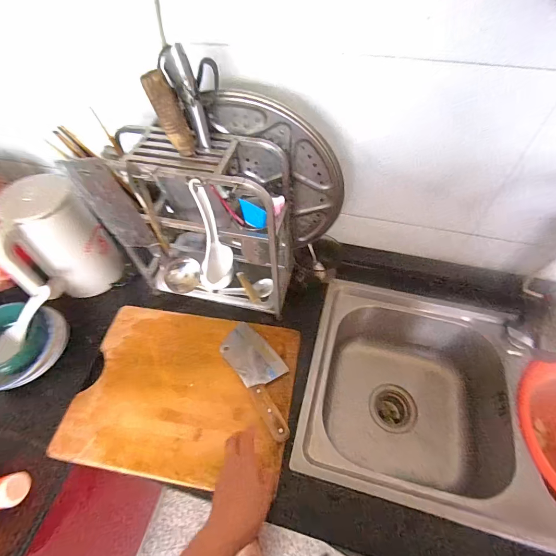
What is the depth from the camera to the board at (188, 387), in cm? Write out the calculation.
Edge pixels: (62, 417), (284, 452)
Actual span across the view ~ 42.1 cm
Span in pixels = sqrt((284 - 62)**2 + (452 - 417)**2) = 225 px
Focal length ~ 320 px
Depth = focal length * actual span / span in pixels = 320 * 42.1 / 225 = 59.9 cm
